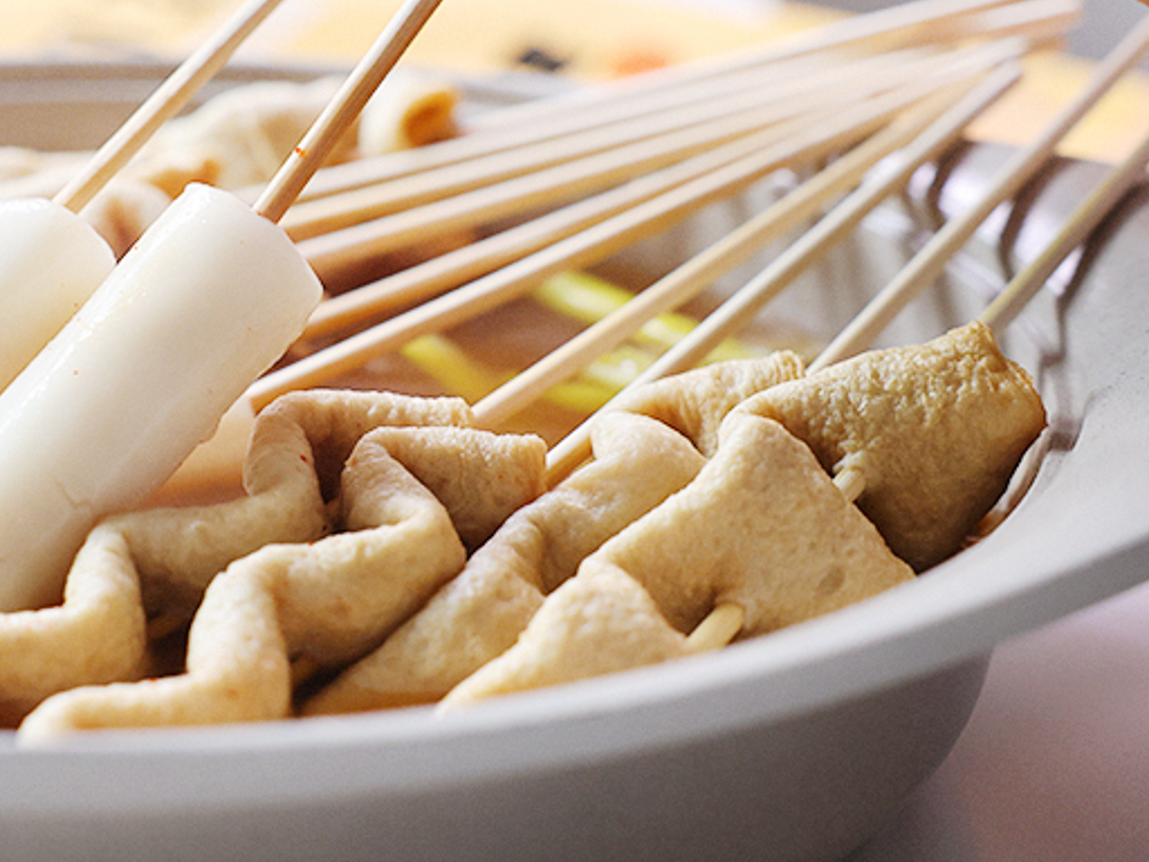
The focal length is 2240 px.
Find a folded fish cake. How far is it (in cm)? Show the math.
Position in the image: (703, 566)
Edges: (443, 701), (842, 499)
Size in the image = √((842 - 443)² + (701 - 499)²) = 447 px
True size ≈ 6.7 cm
Depth = focal length · true size / size in the image = 2240 · 6.7 / 447 = 33.6 cm
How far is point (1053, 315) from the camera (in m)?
0.444
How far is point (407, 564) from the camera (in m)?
0.324
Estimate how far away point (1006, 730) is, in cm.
38.0
